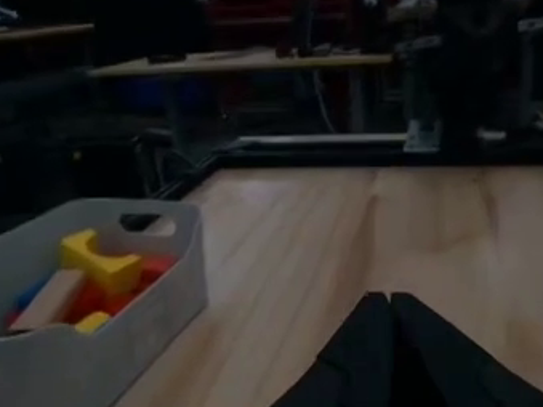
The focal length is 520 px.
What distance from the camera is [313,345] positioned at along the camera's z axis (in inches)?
14.79

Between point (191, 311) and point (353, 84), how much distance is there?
2.94 metres

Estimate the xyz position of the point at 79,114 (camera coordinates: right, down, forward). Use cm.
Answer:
(-128.7, -59.9, 377.7)

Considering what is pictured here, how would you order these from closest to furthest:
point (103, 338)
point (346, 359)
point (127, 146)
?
1. point (346, 359)
2. point (103, 338)
3. point (127, 146)

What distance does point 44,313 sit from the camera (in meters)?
0.38

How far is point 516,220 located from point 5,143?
2.76m

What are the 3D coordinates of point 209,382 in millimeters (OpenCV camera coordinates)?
(-42, 121, 355)

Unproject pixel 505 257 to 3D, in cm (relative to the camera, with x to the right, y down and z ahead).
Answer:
(21.8, 5.0, 45.6)

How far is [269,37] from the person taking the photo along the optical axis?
373.3cm

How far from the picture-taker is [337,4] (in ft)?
12.22

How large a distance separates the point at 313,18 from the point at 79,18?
1659 millimetres

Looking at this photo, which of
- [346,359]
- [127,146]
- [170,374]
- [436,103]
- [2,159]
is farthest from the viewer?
[2,159]

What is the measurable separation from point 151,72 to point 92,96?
2.639ft

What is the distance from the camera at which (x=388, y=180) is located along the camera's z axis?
687 mm

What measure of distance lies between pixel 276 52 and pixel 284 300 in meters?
2.93

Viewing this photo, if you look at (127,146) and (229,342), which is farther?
(127,146)

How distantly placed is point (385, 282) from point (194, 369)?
0.18 m

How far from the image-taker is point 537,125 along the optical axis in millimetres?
735

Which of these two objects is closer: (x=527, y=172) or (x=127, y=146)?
(x=527, y=172)

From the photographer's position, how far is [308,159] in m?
0.78

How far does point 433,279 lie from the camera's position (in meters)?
0.44

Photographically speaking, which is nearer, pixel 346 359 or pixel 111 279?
pixel 346 359

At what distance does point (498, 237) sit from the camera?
492 mm
